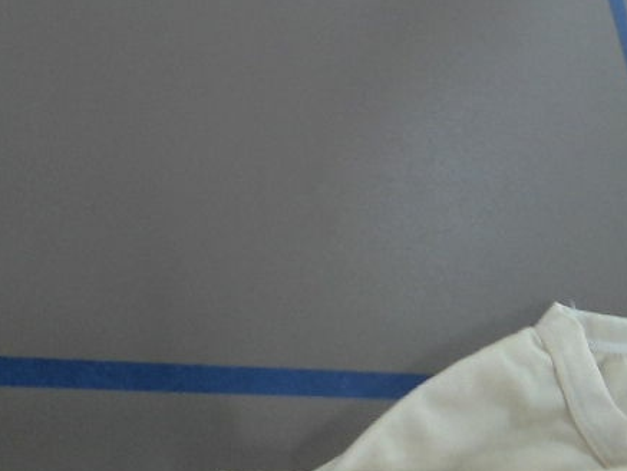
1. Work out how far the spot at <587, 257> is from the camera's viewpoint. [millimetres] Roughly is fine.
298
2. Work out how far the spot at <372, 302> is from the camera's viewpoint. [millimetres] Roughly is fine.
266
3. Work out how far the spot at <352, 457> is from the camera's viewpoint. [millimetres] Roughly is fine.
229
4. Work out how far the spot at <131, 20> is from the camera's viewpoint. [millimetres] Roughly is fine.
294
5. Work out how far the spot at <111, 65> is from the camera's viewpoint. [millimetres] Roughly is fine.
282
